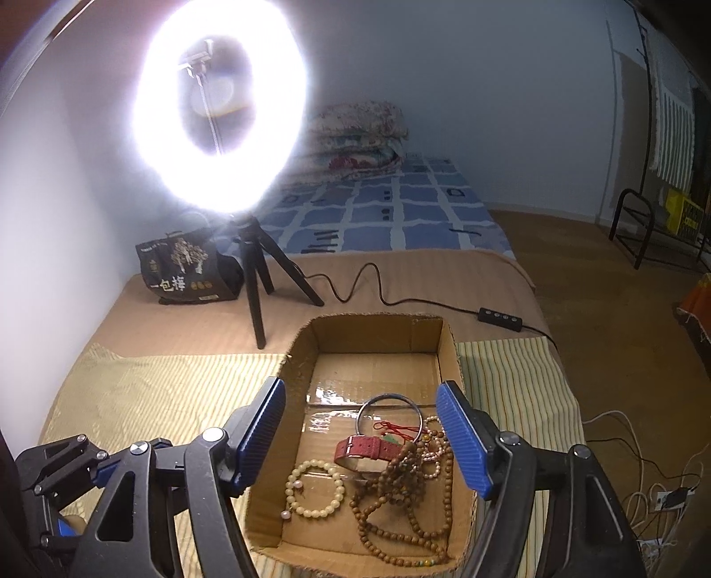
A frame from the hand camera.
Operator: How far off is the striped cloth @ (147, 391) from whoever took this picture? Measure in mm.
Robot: 330 millimeters
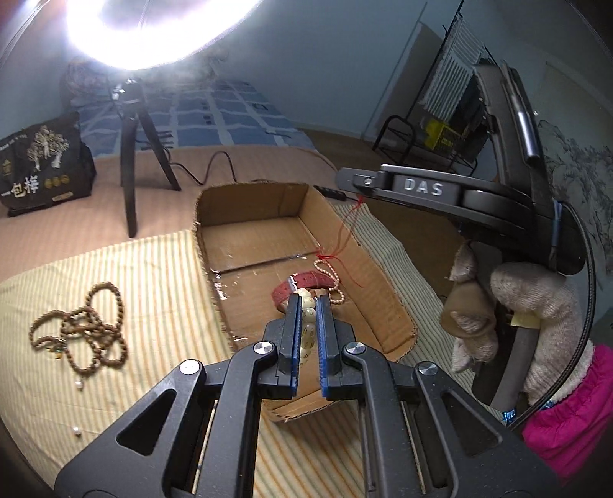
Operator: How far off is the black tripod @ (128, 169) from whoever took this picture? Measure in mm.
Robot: 226 millimeters
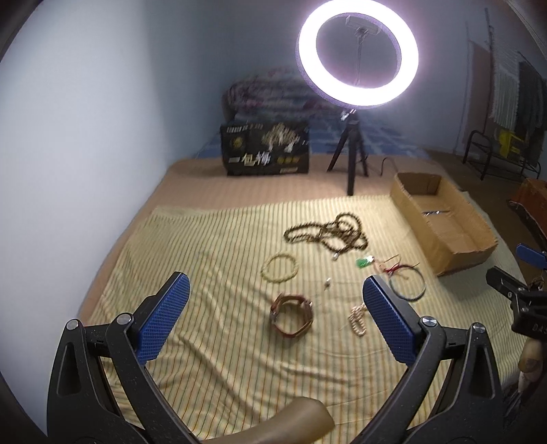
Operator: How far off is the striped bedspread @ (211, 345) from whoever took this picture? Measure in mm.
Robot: 235 millimeters
